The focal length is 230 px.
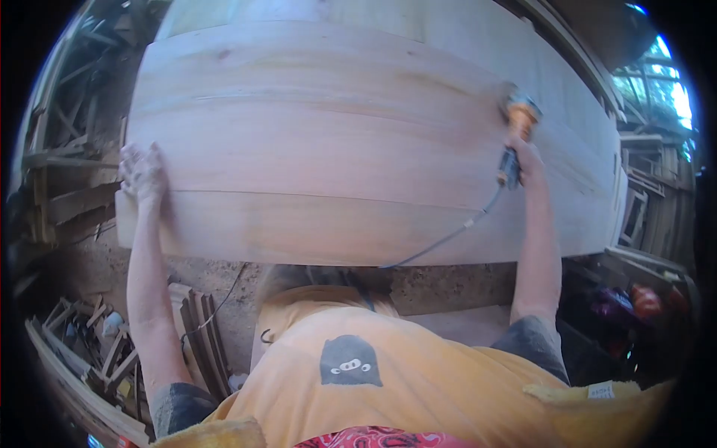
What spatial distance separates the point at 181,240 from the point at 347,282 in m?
0.489

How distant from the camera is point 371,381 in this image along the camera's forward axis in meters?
0.206

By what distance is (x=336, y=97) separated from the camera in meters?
0.377

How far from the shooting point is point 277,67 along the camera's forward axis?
33.4cm

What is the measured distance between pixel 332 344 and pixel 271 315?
0.987 feet

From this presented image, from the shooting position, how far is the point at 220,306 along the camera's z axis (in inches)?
46.91

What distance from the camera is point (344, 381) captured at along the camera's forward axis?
20.9 centimetres

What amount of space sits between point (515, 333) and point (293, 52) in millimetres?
581

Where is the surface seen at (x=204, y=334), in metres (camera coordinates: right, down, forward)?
(-1.000, 0.706, 1.104)

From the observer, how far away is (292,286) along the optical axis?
0.613m

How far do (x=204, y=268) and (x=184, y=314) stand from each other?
322 mm

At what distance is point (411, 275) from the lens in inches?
59.13

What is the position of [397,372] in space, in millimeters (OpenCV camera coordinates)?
(41, 163, 213)

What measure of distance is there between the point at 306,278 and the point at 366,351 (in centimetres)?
42.8

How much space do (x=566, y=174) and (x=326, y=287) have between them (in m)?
0.870

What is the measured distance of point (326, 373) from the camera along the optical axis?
0.226 meters

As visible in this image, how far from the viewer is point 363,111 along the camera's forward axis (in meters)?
0.394

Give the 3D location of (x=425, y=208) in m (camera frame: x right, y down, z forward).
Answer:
(0.133, -0.034, 0.453)
